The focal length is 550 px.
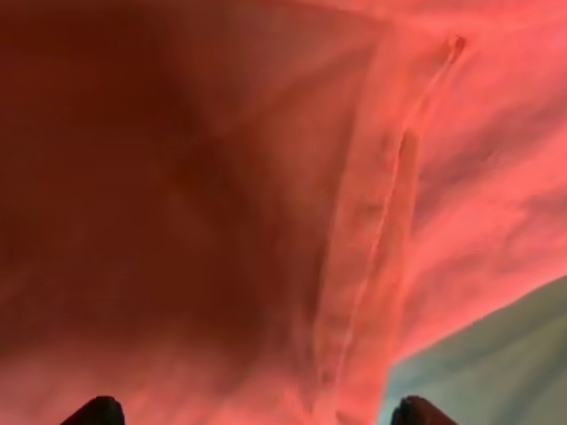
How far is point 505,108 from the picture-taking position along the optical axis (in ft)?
0.471

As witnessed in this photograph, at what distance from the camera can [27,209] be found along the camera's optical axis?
0.112 m

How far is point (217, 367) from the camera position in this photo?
12.8 centimetres

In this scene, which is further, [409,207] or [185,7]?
[409,207]

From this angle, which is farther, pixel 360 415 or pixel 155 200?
pixel 360 415

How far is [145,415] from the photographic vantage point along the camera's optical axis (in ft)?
0.409

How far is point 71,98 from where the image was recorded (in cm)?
11.3

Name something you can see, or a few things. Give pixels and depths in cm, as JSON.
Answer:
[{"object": "red fabric", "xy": [56, 182], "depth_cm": 11.4}]

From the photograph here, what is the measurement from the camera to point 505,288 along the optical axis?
0.495ft

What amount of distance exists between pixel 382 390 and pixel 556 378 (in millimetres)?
56

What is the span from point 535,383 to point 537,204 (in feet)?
0.173

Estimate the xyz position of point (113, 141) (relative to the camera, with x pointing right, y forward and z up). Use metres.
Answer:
(-0.036, 0.116, 0.015)

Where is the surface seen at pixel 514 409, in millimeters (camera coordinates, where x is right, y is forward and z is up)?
(66, 158, -57)

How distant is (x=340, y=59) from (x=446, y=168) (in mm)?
39

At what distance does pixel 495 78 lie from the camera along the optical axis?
0.142 metres

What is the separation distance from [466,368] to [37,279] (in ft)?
0.372

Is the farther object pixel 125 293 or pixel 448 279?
pixel 448 279

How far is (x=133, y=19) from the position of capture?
0.114 m
